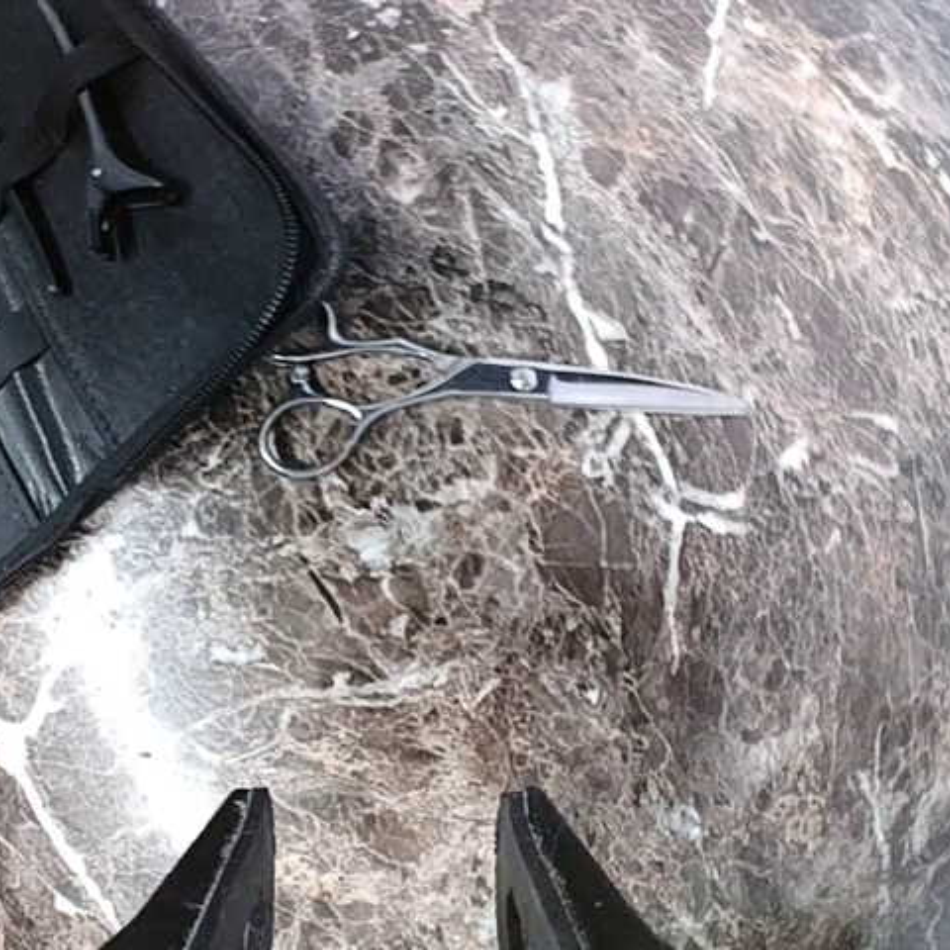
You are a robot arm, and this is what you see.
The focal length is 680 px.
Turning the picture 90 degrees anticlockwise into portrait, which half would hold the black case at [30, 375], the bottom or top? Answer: bottom
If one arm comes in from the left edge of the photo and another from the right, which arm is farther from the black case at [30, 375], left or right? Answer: right
